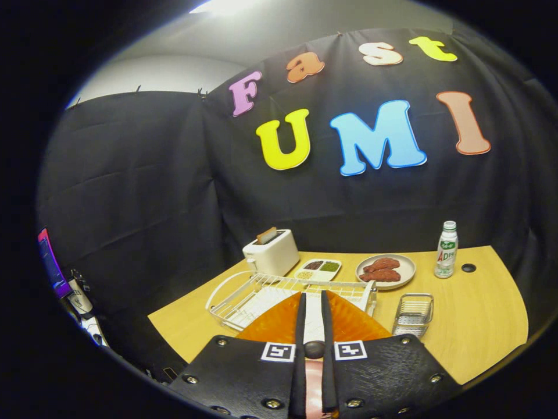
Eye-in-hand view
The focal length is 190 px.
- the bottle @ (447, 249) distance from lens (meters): 0.34
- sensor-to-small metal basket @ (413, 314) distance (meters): 0.28
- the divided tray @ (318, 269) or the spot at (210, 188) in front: divided tray @ (318, 269)
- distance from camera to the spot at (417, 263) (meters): 0.50
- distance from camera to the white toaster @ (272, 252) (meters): 0.67
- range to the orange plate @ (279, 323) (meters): 0.09
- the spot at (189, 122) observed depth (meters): 0.97
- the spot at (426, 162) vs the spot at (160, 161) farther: spot at (160, 161)
